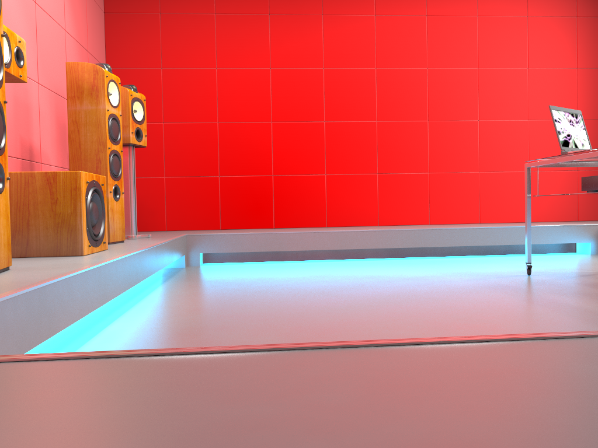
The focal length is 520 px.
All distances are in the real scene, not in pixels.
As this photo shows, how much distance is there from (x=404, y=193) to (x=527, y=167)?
1.89 m

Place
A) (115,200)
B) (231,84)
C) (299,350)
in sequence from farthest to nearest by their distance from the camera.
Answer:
1. (231,84)
2. (115,200)
3. (299,350)

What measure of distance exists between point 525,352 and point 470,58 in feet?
16.1

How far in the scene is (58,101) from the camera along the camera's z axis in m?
3.57

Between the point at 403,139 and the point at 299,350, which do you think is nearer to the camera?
the point at 299,350

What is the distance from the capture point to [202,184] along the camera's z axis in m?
4.81

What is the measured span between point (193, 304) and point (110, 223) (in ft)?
2.91

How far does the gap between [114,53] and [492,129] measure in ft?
11.9

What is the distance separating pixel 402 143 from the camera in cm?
495

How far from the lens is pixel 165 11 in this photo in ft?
15.6

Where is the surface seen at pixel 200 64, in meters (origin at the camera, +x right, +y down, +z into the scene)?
(-0.91, -1.48, 4.78)

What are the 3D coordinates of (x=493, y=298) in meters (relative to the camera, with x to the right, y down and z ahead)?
(0.89, 0.34, 2.38)

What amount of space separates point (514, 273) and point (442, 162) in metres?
1.97

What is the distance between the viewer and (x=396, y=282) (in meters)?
2.94

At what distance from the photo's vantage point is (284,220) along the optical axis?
4.88 m

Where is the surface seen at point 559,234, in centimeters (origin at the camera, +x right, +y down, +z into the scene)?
(215, 9, 427)

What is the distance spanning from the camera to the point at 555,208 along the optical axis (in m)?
5.09

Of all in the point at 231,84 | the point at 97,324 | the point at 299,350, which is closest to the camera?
the point at 299,350

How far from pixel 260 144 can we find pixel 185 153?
70 centimetres

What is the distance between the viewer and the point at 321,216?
4.91m

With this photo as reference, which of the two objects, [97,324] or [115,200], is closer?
[97,324]

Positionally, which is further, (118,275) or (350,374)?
(118,275)

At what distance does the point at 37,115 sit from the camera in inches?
126
